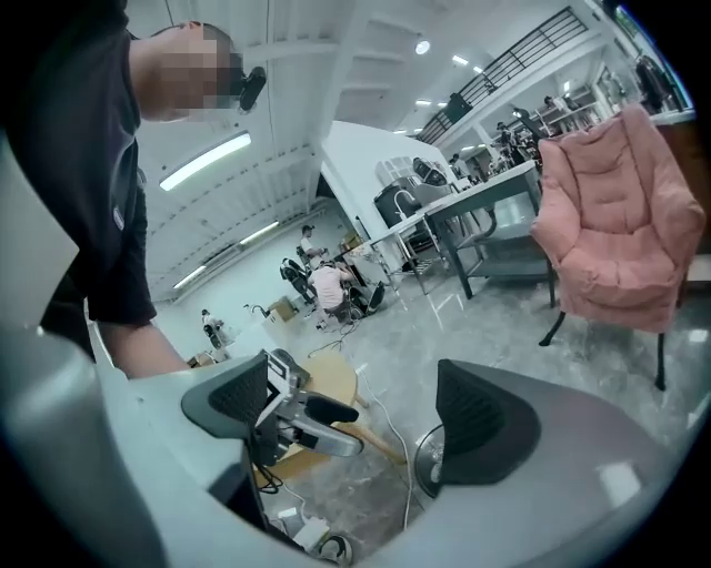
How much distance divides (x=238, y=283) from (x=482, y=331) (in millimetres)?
5235

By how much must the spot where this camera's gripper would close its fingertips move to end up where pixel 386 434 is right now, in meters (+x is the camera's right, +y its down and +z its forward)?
(0.170, 0.692, 0.520)

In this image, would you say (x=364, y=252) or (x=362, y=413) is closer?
(x=362, y=413)

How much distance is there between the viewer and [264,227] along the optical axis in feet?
13.556

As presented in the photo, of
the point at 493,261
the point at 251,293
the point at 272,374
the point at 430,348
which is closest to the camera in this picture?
the point at 272,374

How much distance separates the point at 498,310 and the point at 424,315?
0.592 m

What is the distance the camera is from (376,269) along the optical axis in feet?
8.419

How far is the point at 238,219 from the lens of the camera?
3.444 m

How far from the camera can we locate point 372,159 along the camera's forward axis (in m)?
3.206

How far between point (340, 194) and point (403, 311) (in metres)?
2.640

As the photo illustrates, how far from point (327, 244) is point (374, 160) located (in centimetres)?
282.8

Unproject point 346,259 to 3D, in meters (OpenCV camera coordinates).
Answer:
(-0.101, -0.336, 2.796)

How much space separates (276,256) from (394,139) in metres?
4.588

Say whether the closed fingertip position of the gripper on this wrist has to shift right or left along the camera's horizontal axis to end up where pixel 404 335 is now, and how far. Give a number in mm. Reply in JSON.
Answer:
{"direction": "right", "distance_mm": 435}

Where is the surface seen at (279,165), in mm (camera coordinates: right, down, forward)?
(-1225, -1915, 2399)

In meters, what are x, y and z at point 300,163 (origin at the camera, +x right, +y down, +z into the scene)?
(-1.029, -2.313, 2.903)

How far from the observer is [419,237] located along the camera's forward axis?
2.186 m

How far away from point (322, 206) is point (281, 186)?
1.911 m

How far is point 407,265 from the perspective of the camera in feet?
6.805

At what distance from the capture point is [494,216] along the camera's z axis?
85.9cm

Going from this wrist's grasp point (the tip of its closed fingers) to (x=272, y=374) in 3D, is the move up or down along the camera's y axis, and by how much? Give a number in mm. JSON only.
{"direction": "down", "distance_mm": 64}

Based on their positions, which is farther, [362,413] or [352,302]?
[352,302]

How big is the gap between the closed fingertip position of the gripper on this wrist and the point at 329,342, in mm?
1936

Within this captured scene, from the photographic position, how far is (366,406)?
2.749 ft

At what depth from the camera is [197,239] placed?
9.545ft

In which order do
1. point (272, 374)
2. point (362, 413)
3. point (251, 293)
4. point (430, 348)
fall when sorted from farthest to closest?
1. point (251, 293)
2. point (430, 348)
3. point (362, 413)
4. point (272, 374)

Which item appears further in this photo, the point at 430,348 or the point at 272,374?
the point at 430,348
